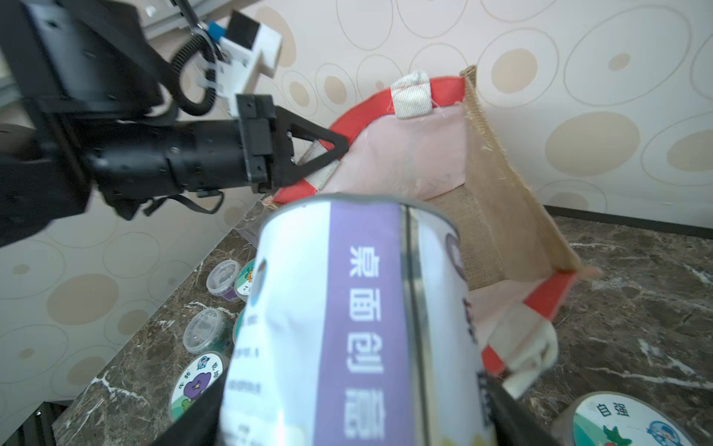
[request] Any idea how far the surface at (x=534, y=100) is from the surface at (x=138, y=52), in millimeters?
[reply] 467 millimeters.
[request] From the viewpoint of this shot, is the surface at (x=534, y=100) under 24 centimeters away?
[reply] No.
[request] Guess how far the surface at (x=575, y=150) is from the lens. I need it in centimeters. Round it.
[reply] 39 centimeters.
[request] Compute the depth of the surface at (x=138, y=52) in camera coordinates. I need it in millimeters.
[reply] 160 millimeters.
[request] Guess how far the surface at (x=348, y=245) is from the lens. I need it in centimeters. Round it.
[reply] 7 centimeters.
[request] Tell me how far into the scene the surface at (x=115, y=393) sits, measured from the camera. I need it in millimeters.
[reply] 472 millimeters.
